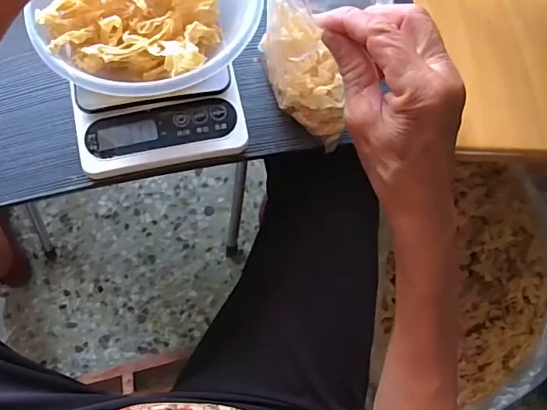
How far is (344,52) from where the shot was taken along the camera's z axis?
0.921ft

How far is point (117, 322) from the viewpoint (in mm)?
854

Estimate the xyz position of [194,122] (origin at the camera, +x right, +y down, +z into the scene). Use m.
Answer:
(-0.061, -0.067, 0.391)

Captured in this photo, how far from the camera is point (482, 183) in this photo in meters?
0.84

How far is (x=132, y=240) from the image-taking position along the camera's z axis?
2.901 feet

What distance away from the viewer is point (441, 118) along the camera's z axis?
25.6cm

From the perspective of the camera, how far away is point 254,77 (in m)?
0.42

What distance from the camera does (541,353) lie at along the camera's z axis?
0.72 m

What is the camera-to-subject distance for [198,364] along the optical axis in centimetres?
49.3

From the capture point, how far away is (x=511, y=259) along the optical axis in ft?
2.72
